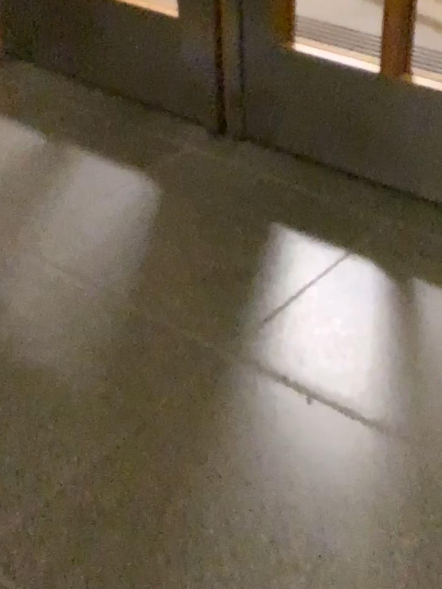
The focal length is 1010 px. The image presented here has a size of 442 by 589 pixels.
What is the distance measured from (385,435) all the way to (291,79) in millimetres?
1187

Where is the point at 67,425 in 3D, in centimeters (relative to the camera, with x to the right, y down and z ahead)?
(-30, 26, 200)

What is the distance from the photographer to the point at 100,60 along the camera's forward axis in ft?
10.5

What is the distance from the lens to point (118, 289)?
2367mm

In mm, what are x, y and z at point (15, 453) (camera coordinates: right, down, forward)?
(-390, 303, 1943)

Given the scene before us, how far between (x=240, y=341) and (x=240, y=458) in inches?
13.8

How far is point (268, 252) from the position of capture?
246 centimetres

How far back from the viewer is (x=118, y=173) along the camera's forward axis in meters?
2.82

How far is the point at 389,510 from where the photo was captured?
1.79 metres

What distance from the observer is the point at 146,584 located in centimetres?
168

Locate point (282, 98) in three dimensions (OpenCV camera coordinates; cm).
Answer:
(17, -55, 280)

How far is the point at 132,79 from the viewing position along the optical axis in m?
3.14

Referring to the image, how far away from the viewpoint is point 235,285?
2.36 meters

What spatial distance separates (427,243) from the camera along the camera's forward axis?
8.12 feet
